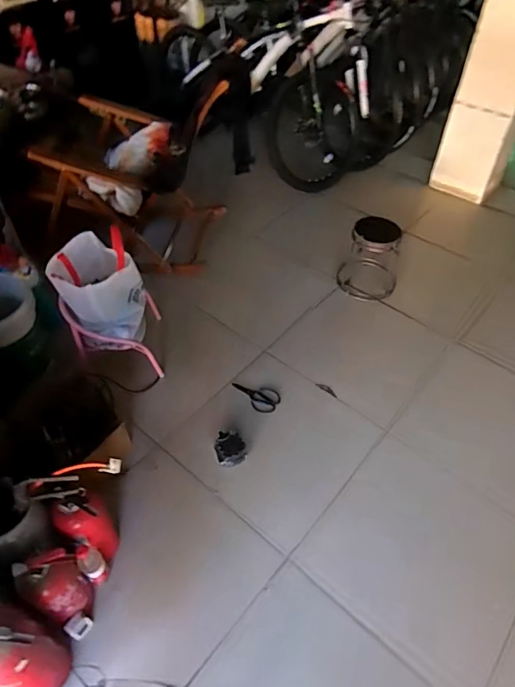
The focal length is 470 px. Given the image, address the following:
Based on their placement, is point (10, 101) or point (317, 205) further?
point (317, 205)

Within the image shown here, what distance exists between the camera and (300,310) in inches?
88.16

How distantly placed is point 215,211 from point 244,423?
53.02 inches

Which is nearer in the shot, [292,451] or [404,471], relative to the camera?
[404,471]

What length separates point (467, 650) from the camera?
50.22 inches

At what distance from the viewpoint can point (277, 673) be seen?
1.28 metres

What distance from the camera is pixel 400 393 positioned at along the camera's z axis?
5.952 ft

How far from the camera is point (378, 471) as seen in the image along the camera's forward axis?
1578 millimetres

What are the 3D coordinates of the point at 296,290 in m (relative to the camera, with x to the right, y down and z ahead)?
(0.188, -0.257, 2.311)

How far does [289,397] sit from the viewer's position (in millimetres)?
1838

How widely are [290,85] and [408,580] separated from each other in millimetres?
2463

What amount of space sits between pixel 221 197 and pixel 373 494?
188.3 cm

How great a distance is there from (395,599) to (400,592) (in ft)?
0.08

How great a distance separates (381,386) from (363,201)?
1.30 m

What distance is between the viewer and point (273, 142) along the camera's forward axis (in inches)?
104.86

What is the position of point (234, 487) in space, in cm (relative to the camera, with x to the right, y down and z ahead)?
(-7.9, 48.2, 159.5)

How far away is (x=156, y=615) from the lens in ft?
4.42

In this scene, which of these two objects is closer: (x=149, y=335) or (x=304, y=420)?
(x=304, y=420)

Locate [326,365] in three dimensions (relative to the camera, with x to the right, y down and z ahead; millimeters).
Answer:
(286, 91, 1973)

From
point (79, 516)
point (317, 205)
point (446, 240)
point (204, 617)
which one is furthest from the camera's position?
point (317, 205)

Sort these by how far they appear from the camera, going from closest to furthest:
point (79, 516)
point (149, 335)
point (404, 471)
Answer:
point (79, 516)
point (404, 471)
point (149, 335)

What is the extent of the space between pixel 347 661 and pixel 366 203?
2197mm

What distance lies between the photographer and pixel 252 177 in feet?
8.96
